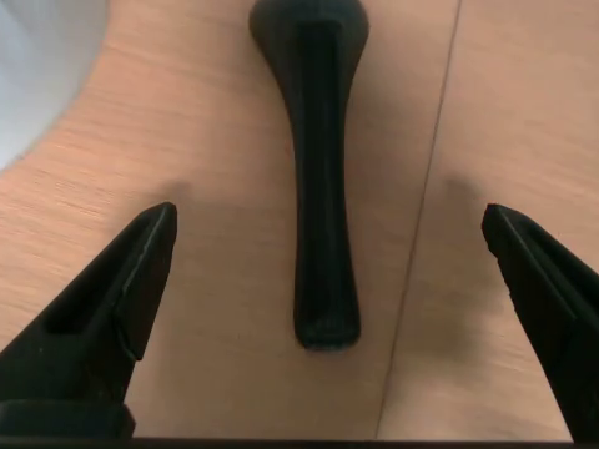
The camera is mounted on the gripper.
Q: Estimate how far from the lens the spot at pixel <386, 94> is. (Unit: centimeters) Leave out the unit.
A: 18.8
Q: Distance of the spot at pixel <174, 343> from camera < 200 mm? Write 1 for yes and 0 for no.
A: 1
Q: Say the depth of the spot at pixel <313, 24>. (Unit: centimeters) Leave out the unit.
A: 16.9
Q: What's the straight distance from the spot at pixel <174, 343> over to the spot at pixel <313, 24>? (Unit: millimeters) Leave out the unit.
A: 142
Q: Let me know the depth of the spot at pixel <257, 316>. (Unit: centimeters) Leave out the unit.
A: 16.7
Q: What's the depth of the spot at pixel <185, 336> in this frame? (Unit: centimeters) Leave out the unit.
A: 16.3
